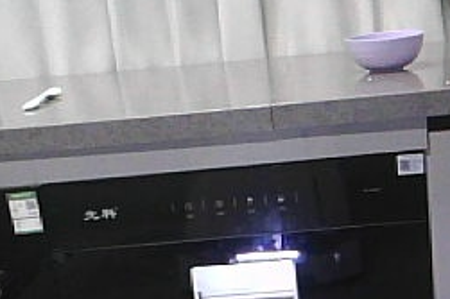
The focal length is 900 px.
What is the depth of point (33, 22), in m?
1.936
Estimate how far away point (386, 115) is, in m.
1.307
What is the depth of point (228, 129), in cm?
131.6
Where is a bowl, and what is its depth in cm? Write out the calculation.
Location: (384, 49)
Opposite edges: (352, 53), (420, 48)
Apparent span = sqrt((420 - 352)^2 + (53 - 48)^2) = 68 px
Real span ≈ 11.3 cm
Distance = focal length * real span / apparent span = 900 * 11.3 / 68 = 149.6 cm
